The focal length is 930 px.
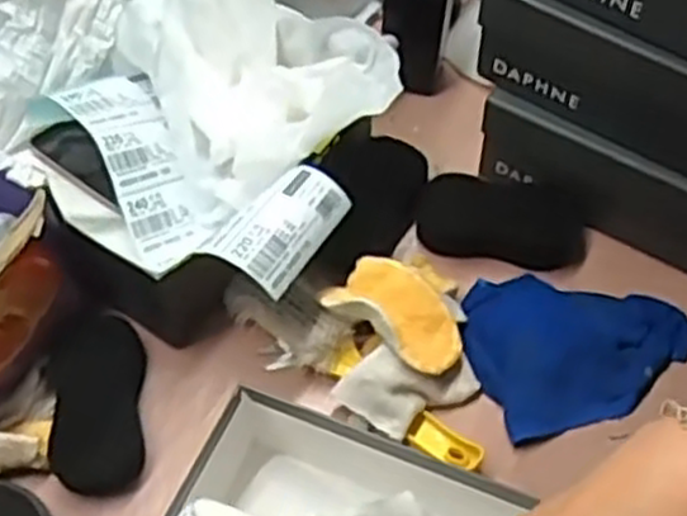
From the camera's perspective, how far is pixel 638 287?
725 millimetres

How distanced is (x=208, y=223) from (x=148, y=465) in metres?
0.188

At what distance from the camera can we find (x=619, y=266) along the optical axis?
73.4 centimetres

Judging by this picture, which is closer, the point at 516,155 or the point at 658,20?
the point at 658,20

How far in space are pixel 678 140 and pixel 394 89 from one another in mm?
204

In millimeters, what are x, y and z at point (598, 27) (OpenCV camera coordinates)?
(175, -158, 628)

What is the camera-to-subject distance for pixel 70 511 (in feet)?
2.103

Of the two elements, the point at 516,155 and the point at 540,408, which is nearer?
the point at 540,408

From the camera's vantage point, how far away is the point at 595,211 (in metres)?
0.742

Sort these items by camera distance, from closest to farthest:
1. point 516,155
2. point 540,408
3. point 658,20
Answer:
1. point 658,20
2. point 540,408
3. point 516,155

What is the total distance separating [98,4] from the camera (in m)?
0.759

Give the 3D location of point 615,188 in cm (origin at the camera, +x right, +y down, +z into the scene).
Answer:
(21.1, -5.4, 71.4)

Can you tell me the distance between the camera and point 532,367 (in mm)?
677

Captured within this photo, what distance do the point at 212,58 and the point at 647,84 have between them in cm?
33.3

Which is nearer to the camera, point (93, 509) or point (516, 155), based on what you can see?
point (93, 509)

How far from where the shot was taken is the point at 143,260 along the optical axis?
0.702 meters

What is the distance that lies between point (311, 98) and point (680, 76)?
267 millimetres

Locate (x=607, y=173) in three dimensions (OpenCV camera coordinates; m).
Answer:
(0.203, -0.065, 0.707)

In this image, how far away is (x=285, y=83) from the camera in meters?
0.696

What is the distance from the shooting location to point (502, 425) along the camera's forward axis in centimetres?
67.1

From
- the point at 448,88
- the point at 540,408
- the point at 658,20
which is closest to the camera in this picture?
the point at 658,20

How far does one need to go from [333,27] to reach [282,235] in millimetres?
192

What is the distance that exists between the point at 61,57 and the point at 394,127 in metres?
0.287
